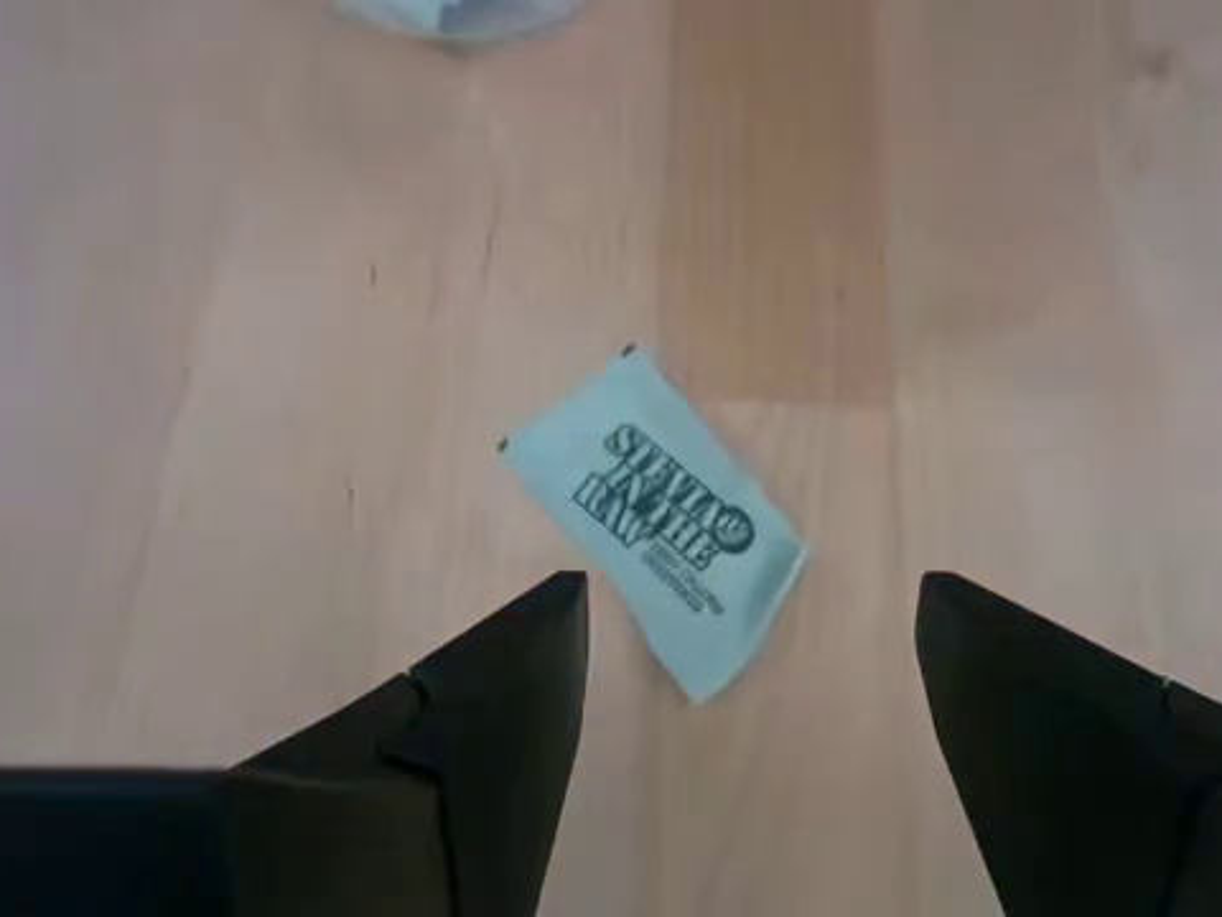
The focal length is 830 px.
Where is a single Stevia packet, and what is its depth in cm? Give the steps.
Position in the image: (658, 520)
Endpoints: (570, 392), (762, 639)
Apparent size = √((762 − 570)² + (639 − 392)²) = 313 px
Real size ≈ 6.0 cm
Depth = focal length × real size ÷ apparent size = 830 × 6.0 ÷ 313 = 15.9 cm
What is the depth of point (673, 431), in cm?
16.1
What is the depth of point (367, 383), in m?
0.166
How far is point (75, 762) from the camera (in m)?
0.143
